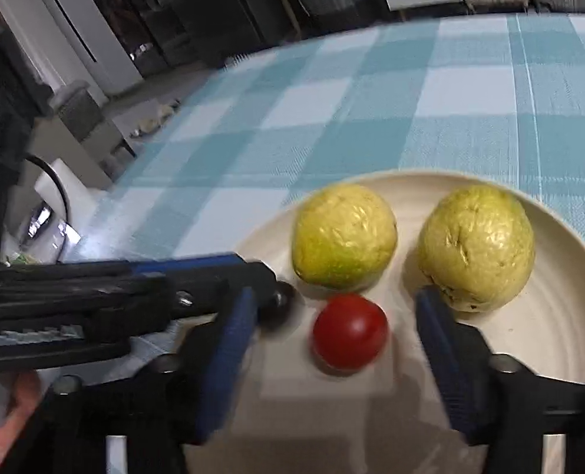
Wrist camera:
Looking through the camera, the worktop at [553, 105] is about 189 millimetres away.
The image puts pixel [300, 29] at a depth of 1741 millimetres.
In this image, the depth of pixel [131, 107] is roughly 2456 millimetres.
